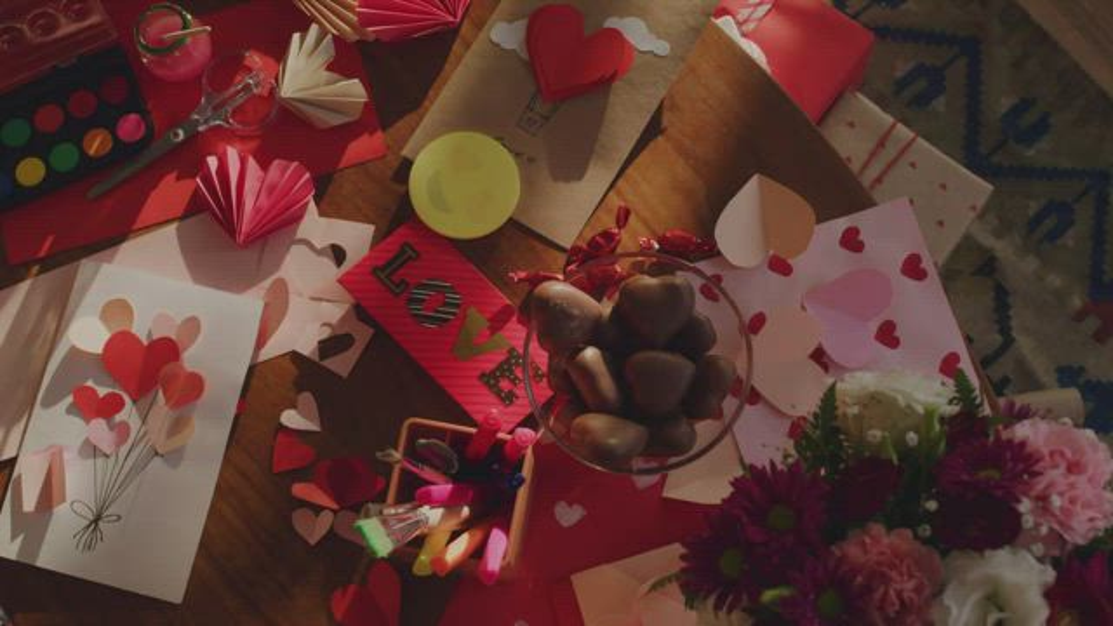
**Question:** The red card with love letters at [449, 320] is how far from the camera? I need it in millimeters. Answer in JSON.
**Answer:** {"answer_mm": 952}

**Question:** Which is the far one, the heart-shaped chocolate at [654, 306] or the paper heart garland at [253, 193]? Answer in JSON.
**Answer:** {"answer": "paper heart garland"}

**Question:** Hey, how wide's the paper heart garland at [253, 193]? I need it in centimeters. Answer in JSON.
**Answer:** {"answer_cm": 8}

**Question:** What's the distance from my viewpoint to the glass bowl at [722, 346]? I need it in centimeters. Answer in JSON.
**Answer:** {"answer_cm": 86}

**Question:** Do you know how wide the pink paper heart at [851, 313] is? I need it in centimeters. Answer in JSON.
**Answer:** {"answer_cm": 7}

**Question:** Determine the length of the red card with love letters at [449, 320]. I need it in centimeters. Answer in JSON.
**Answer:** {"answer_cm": 15}

